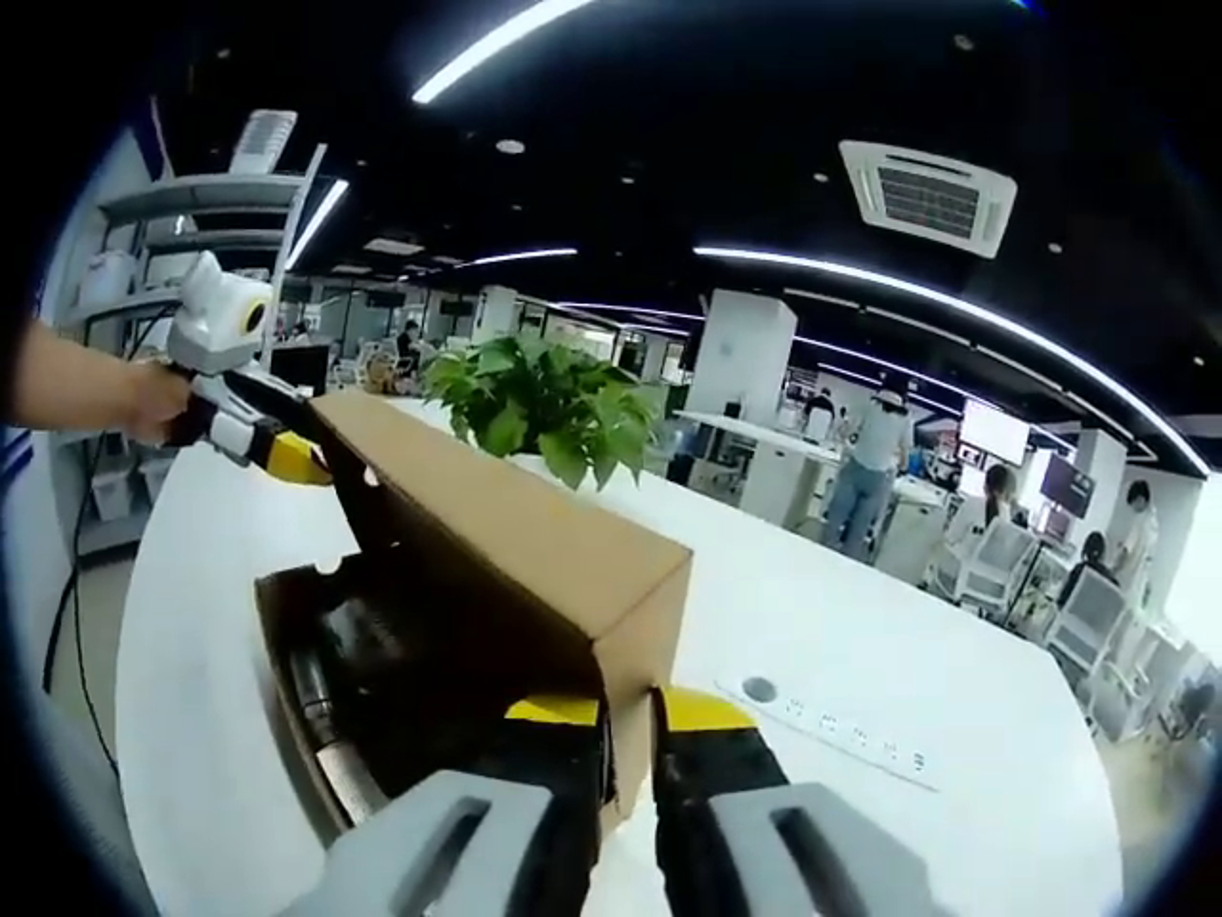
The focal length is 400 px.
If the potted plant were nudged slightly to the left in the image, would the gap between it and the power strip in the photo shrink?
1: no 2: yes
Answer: 1
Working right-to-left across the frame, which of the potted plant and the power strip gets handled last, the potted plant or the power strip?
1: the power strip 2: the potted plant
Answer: 2
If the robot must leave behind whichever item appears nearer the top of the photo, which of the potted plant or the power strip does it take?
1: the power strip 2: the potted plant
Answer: 1
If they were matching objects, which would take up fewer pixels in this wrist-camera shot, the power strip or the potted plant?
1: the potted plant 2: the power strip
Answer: 1
